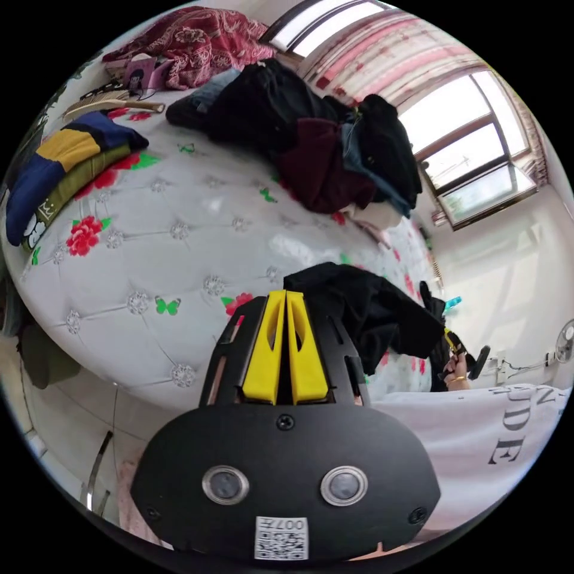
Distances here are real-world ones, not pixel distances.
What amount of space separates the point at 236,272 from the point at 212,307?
0.09 meters

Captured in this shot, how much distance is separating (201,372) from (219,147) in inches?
25.27

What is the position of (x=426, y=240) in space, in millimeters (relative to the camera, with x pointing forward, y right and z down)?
(2185, 2316, -863)

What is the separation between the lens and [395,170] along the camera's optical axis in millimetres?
457

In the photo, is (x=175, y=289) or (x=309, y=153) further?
(x=309, y=153)

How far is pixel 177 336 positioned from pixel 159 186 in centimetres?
34.8

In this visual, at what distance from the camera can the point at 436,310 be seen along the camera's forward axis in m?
1.08

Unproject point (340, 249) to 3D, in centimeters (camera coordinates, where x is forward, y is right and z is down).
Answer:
(57.8, 18.5, -15.0)

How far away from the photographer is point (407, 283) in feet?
3.04

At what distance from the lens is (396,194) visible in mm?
548

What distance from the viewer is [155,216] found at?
264 mm

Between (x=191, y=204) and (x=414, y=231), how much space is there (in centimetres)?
235.8

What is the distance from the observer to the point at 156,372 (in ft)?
0.66

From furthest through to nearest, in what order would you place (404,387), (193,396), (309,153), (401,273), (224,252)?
(401,273)
(404,387)
(309,153)
(224,252)
(193,396)

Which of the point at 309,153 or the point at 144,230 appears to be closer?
the point at 144,230

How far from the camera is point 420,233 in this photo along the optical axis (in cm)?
203.6

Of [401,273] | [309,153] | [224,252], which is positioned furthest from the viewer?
[401,273]

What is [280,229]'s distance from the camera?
44.2 cm

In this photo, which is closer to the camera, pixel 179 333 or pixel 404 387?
pixel 179 333

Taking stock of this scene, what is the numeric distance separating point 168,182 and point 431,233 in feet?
10.75

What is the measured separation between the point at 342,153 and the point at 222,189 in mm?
460

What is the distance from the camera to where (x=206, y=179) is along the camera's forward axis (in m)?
0.35

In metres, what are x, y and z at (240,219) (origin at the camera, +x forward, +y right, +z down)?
(0.380, -0.123, -0.178)
